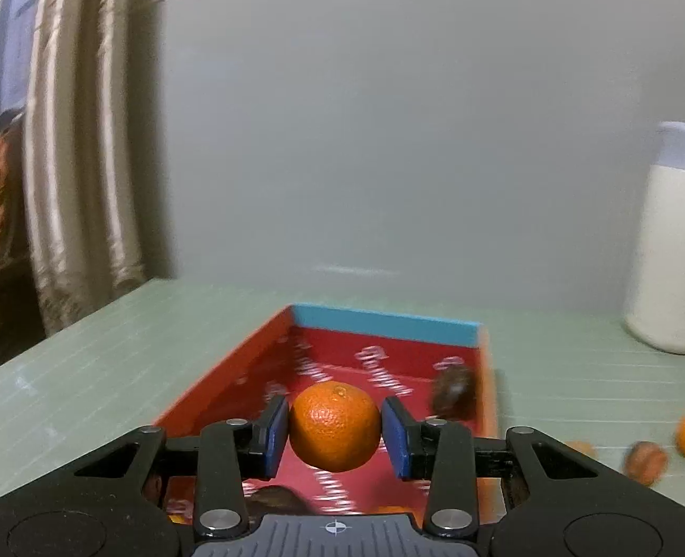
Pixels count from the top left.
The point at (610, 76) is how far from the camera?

389 mm

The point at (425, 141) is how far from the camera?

497 mm

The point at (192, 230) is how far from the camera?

640 mm

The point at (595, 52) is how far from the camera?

386 mm

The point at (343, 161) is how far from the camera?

537 mm

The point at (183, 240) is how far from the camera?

651 mm

